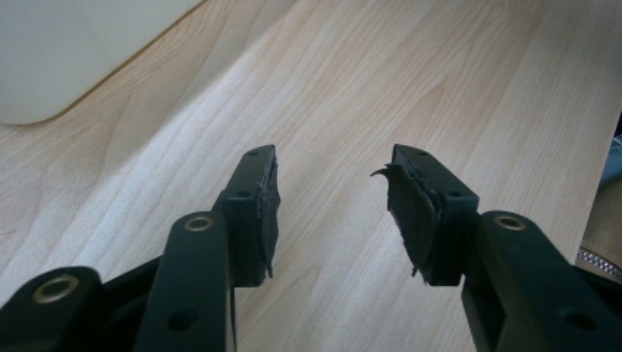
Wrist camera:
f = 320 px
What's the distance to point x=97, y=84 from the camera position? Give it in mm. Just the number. 166
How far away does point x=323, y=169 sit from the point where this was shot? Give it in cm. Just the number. 17.6
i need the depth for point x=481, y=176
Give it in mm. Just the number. 192
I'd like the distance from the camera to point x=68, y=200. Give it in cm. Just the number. 14.9
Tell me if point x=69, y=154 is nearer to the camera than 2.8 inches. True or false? false
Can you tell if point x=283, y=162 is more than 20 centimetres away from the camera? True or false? false
